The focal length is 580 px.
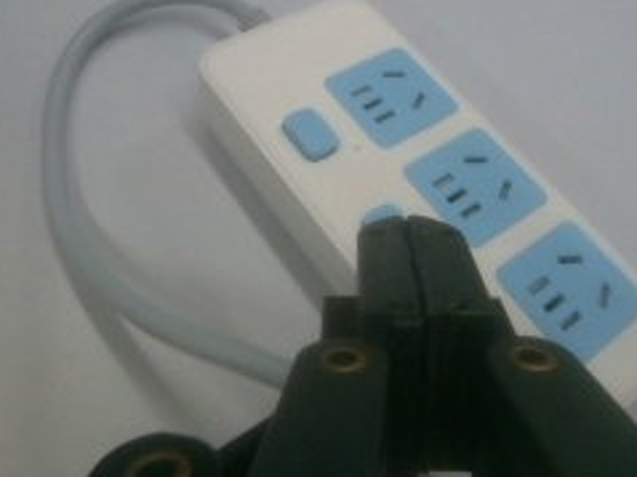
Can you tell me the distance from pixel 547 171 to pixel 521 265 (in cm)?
7.0

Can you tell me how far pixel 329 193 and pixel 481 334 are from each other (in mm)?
97

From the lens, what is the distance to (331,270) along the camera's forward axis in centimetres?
17.6

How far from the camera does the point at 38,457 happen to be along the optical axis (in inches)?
6.57

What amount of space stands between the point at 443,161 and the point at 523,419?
12.8 cm

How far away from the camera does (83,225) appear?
0.654 ft

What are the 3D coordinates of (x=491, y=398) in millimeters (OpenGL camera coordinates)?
(21, -19, -70)

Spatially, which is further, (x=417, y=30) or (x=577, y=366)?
(x=417, y=30)

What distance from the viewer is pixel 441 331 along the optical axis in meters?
0.080

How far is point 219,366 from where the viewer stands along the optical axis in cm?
17.9

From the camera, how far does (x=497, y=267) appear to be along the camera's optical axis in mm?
163

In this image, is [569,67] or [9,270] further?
[569,67]

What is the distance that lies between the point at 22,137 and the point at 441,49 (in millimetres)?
168

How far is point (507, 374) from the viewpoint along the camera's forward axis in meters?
0.068

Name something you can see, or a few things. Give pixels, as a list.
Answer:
- small blue button [379, 214]

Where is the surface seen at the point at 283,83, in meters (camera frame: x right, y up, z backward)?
(-0.011, 0.051, -0.191)

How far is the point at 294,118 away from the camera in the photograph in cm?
18.2
